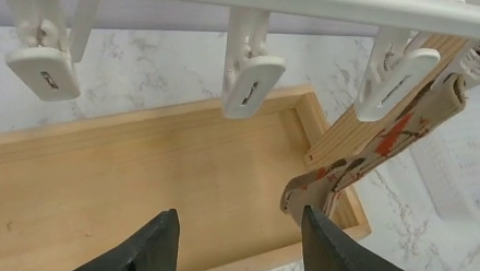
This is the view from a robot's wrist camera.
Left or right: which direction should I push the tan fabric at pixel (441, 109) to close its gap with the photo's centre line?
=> left
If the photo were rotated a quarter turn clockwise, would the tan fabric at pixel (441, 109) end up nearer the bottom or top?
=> bottom
